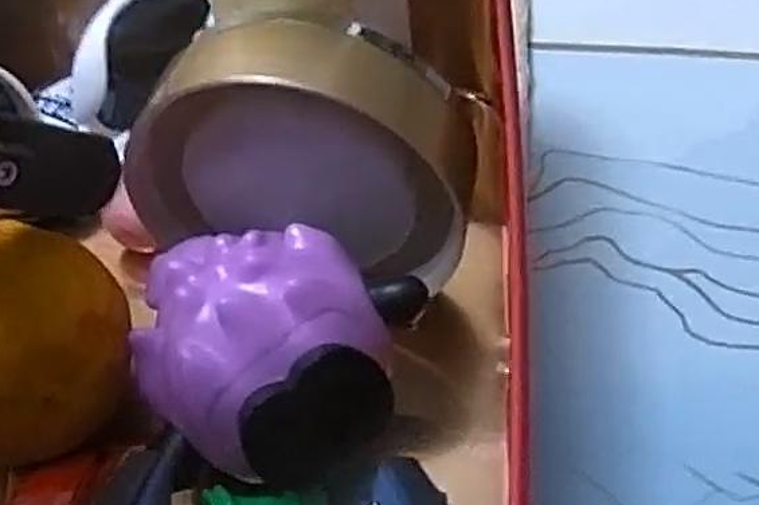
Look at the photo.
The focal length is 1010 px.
Operator: Is the purple grape toy too broad to fit between fingers with a 100 millimetres opening?
Robot: No.
Operator: With the gripper camera fixed, should the purple grape toy be shifted right or left to centre it horizontally?
Robot: right
